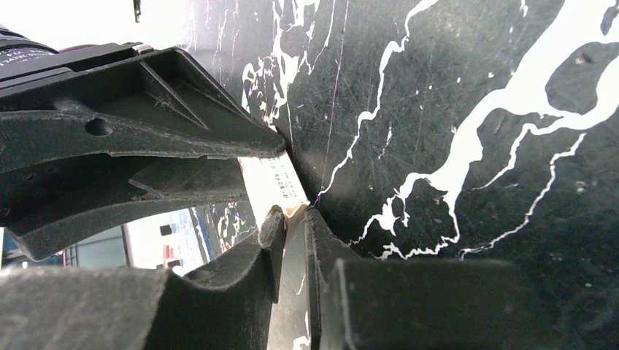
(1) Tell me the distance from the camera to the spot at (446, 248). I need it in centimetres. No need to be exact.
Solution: 9
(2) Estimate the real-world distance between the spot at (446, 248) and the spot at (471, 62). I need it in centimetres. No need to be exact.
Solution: 5
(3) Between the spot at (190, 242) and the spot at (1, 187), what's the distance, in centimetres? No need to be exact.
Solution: 42
